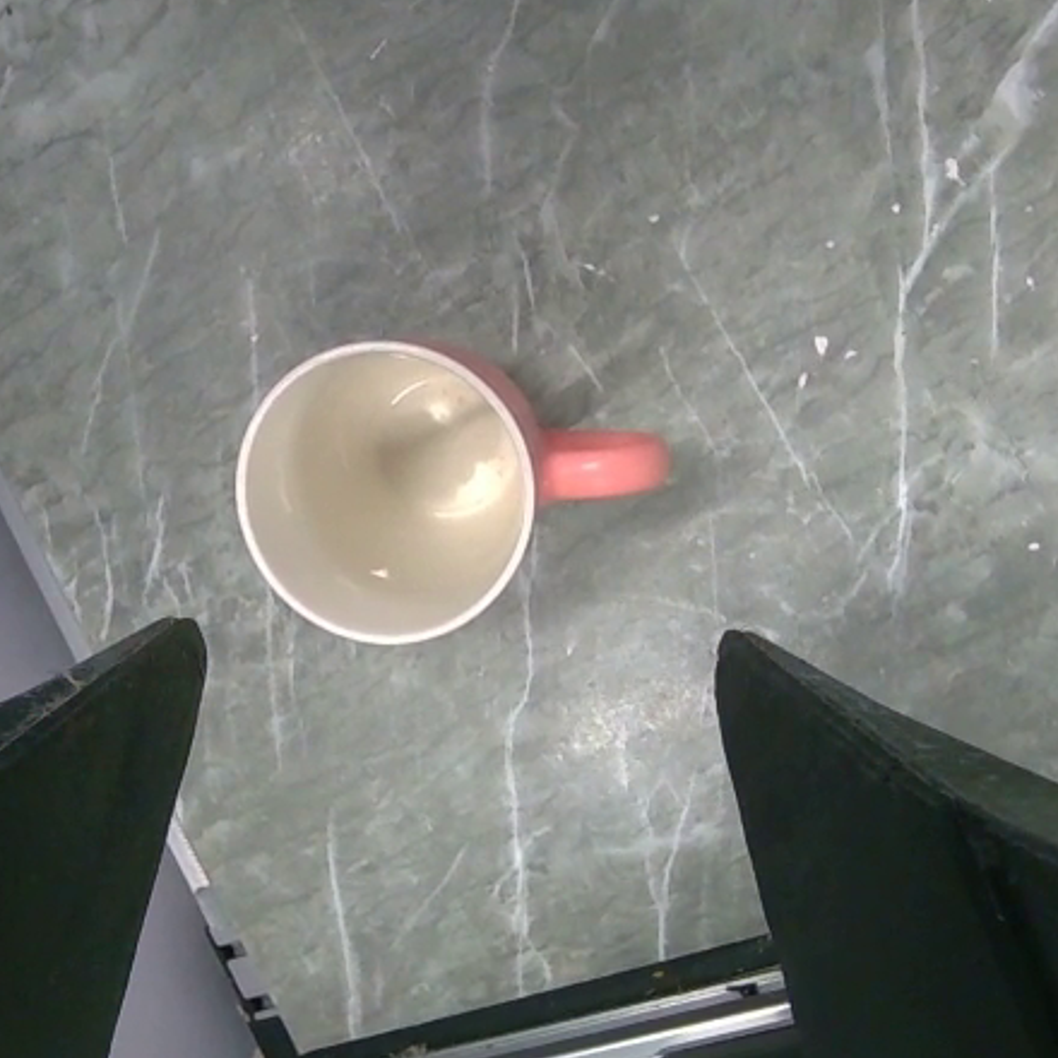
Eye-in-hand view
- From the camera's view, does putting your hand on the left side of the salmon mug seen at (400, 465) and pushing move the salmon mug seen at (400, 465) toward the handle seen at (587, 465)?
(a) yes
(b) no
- (a) yes
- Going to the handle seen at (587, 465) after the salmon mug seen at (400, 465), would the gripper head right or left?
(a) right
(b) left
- (a) right
